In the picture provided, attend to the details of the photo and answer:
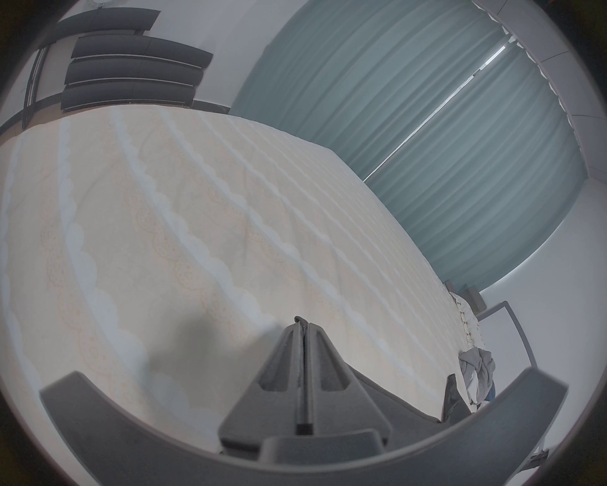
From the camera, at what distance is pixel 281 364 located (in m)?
0.06

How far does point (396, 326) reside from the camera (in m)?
0.23

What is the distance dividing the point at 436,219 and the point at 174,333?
1.65m

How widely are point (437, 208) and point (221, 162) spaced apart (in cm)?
155.8

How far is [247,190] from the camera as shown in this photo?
0.642 ft

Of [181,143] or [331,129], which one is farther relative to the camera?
[331,129]

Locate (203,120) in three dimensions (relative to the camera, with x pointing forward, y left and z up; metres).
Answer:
(0.233, 0.186, 0.231)

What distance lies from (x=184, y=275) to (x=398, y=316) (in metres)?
0.31

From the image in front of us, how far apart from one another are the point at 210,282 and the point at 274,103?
1.88m

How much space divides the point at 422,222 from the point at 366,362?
1.48 m

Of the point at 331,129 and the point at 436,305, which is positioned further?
the point at 331,129

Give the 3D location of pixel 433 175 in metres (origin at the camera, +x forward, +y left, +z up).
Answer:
(1.038, -1.045, 0.540)

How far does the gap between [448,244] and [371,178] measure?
925 mm

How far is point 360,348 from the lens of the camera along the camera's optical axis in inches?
6.11

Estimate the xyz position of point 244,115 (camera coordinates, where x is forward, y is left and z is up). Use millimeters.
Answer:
(1514, 658, 1454)

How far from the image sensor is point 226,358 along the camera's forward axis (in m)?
0.08

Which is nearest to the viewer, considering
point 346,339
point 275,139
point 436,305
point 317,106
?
point 346,339

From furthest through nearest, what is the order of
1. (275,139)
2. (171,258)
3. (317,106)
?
1. (317,106)
2. (275,139)
3. (171,258)

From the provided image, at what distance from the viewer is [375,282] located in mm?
265

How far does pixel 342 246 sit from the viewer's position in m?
0.26

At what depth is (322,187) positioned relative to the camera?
15.07 inches

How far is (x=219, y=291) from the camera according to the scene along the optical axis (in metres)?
0.11
